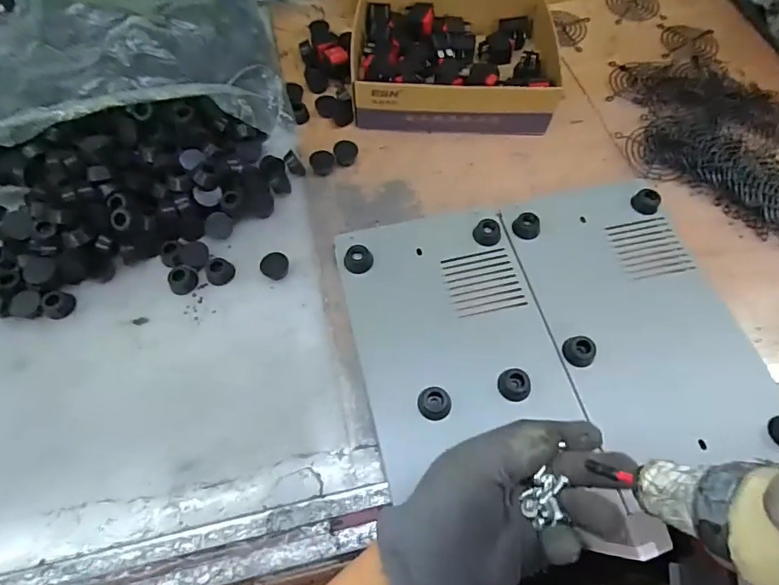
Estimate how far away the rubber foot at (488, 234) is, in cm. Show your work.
Edges: (472, 232), (500, 232)
Real size ~ 2.5 cm
Size in pixels = 500 - 472 = 28 px
Focal length ~ 480 px
Depth = focal length * real size / size in pixels = 480 * 2.5 / 28 = 42.9 cm
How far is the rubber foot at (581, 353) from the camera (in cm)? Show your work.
Edges: (561, 351), (596, 351)
Real size ~ 2.7 cm
Size in pixels = 596 - 561 = 35 px
Depth = focal length * real size / size in pixels = 480 * 2.7 / 35 = 37.0 cm
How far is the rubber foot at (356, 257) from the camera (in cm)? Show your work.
Edges: (343, 259), (373, 259)
Real size ~ 2.6 cm
Size in pixels = 373 - 343 = 30 px
Depth = focal length * real size / size in pixels = 480 * 2.6 / 30 = 41.6 cm
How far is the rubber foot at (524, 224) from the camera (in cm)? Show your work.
Edges: (511, 226), (540, 226)
Real size ~ 2.6 cm
Size in pixels = 540 - 511 = 29 px
Depth = focal length * real size / size in pixels = 480 * 2.6 / 29 = 43.0 cm
